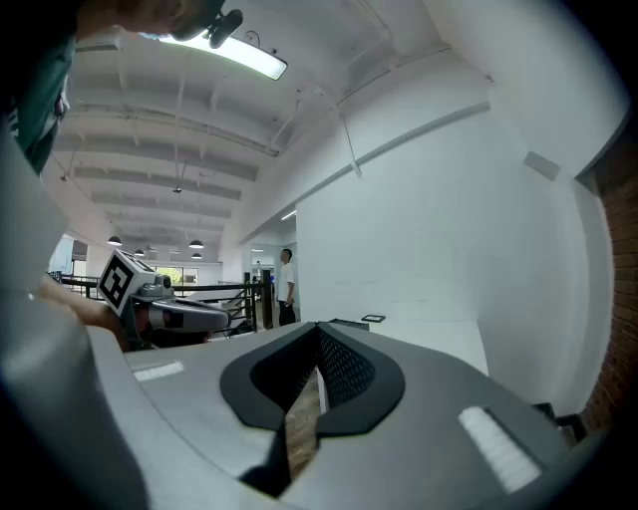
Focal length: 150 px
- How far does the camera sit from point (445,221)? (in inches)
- 31.1 inches from the camera.
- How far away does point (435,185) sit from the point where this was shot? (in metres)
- Approximately 0.834 metres.
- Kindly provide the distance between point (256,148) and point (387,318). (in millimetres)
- About 3023 millimetres, straight-line.
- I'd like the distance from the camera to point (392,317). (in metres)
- About 0.996 metres.
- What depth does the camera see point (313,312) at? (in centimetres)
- I'd say 161.6 centimetres.
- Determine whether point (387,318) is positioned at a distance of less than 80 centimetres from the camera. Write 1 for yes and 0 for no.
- 0
